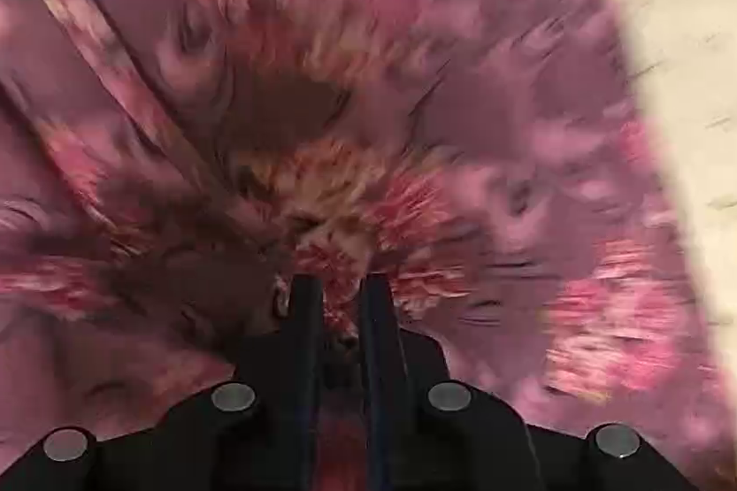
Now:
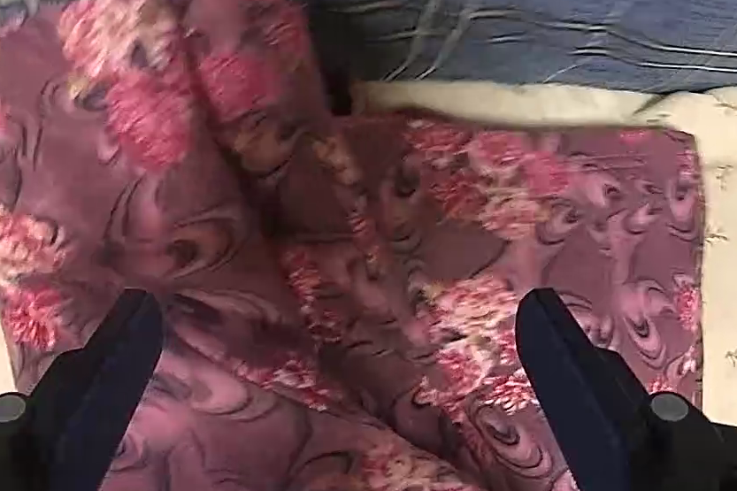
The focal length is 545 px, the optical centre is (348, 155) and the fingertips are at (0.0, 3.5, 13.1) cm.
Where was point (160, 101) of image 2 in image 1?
out of view
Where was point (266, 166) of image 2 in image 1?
out of view
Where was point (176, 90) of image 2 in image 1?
out of view
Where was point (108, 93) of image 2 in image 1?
out of view
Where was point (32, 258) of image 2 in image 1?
out of view
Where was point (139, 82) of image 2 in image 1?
out of view
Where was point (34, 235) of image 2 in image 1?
out of view
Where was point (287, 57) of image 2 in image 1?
out of view
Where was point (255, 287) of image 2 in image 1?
[20, 191]
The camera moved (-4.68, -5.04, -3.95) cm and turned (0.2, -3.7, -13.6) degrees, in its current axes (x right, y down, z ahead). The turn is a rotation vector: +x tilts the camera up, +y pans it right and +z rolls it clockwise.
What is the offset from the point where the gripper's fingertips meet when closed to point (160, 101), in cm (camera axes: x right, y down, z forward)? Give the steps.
In image 1: out of view, so can't triangulate
Depth by eye ~ 15.9 cm
Right of the camera ~ -5.8 cm
Down from the camera ~ -1.6 cm
Offset = (right, down, depth) - fingertips = (-5.8, -1.6, 15.9) - (0.0, 3.5, 13.1) = (-5.8, -5.1, 2.8) cm
Would the fingertips close on that exact spot? no
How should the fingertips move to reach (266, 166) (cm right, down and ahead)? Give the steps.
In image 1: out of view, so can't triangulate
Depth by eye ~ 18.1 cm
Right of the camera = (x - centre x) * depth / focal length = (266 - 348) * 18.1 / 545 = -2.7 cm
Down from the camera = (y - centre y) * depth / focal length = (166 - 155) * 18.1 / 545 = 0.4 cm
Offset = (right, down, depth) - fingertips = (-2.7, 0.4, 18.1) - (0.0, 3.5, 13.1) = (-2.7, -3.1, 5.0) cm
Would the fingertips close on that exact spot? no
